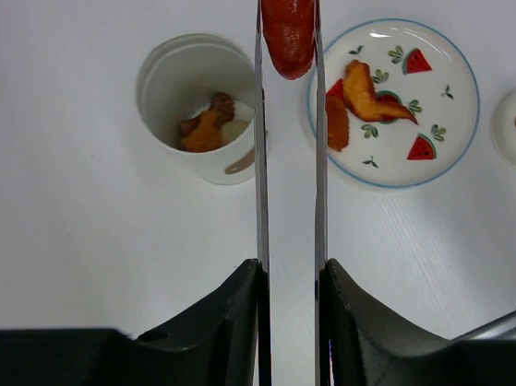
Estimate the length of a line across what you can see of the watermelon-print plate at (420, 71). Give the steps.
Real size ~ 20.5 cm
Edge pixels: (398, 19), (407, 186)
Apparent size = sqrt((407 - 398)**2 + (186 - 19)**2) = 167 px
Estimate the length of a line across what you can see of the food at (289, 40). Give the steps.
Real size ~ 1.9 cm
Edge pixels: (266, 40), (313, 40)
Apparent size = 313 - 266 = 47 px
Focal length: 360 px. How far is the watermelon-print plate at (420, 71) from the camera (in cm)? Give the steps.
Distance = focal length * real size / apparent size = 360 * 20.5 / 167 = 44.2 cm
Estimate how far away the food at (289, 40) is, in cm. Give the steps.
Distance = focal length * real size / apparent size = 360 * 1.9 / 47 = 14.6 cm
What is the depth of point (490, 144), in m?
0.443
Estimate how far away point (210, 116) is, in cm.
39.6
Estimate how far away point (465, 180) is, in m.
0.440
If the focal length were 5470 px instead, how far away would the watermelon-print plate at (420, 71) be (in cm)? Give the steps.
Distance = focal length * real size / apparent size = 5470 * 20.5 / 167 = 671.5 cm
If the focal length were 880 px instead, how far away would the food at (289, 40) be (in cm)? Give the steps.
Distance = focal length * real size / apparent size = 880 * 1.9 / 47 = 35.6 cm
